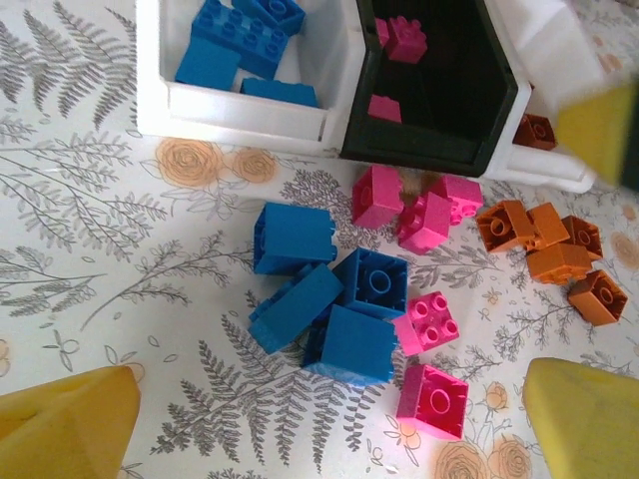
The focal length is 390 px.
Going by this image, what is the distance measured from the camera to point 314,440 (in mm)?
206

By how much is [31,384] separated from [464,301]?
0.842 feet

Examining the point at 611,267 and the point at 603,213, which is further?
the point at 603,213

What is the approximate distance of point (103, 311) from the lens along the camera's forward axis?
193 mm

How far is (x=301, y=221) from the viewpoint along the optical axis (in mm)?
220

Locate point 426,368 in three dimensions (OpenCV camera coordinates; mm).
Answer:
(59, 74, 222)

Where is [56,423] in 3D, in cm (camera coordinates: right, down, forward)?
(-4.8, 3.3, 6.9)

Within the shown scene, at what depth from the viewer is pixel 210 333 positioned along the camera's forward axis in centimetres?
20.8

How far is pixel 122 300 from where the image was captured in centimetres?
19.9

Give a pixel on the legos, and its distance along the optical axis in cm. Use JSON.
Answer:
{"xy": [371, 282], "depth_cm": 21.9}

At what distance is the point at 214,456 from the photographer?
18.6cm

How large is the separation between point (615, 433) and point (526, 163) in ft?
0.93

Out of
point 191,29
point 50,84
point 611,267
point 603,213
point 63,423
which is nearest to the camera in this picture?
point 63,423

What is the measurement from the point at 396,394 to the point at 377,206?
0.12 m

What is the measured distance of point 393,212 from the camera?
252 mm

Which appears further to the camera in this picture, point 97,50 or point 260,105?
point 97,50

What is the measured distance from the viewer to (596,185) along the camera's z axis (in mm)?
404

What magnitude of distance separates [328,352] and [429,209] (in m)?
0.12
